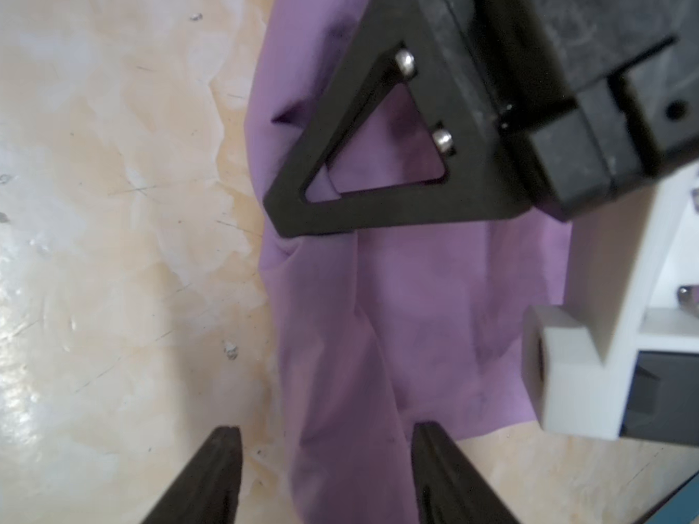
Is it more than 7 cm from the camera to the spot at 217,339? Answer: Yes
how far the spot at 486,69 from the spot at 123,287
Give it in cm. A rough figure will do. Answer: 13 cm
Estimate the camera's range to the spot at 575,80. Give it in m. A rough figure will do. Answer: 0.07 m
